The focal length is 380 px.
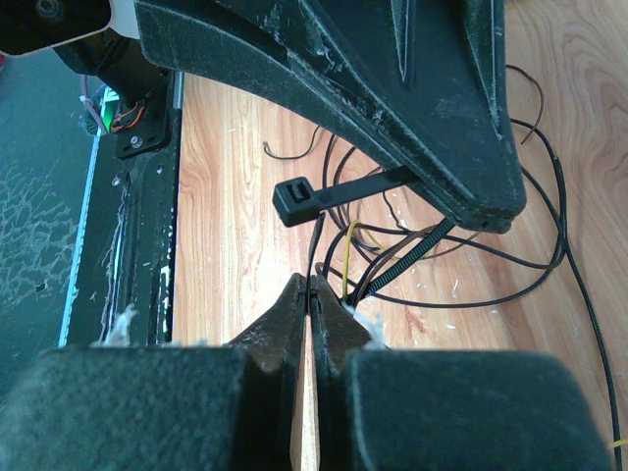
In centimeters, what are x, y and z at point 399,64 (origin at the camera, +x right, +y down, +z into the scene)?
(2.1, -4.0, 9.1)

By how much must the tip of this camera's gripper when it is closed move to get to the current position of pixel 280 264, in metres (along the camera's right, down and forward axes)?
(-0.020, 0.007, 0.170)

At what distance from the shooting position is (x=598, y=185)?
0.256 metres

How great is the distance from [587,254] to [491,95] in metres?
0.207

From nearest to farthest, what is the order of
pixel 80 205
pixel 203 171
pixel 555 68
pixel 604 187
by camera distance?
pixel 604 187
pixel 555 68
pixel 203 171
pixel 80 205

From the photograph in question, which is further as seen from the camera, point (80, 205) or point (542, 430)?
point (80, 205)

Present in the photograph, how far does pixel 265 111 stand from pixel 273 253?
15.7 cm

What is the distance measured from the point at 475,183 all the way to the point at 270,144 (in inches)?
12.25

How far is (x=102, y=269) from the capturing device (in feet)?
1.282

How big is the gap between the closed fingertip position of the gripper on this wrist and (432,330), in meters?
0.149

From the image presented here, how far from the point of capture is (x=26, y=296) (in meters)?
0.416

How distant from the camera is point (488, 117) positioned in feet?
0.290

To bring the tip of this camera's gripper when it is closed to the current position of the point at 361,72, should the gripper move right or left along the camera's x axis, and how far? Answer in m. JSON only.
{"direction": "right", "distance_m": 0.018}

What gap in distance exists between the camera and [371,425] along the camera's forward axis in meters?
0.031

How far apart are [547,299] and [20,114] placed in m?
0.710

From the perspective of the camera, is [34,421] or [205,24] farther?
[205,24]

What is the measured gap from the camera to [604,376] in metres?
0.218

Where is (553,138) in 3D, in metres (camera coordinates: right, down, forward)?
(0.179, -0.069, 0.278)

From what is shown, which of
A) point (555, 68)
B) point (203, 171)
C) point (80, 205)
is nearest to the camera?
point (555, 68)

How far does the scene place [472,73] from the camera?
3.79 inches

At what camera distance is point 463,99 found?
0.091 metres

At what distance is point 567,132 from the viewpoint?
10.87 inches

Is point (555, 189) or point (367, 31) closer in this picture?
point (367, 31)

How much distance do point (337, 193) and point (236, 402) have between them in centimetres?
5.7

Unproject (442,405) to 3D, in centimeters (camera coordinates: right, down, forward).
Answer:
(1.1, 1.4, 3.1)

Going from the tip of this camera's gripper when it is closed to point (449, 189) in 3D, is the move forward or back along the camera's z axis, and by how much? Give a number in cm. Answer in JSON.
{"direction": "back", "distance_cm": 6.6}

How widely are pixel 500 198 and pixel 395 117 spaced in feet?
0.093
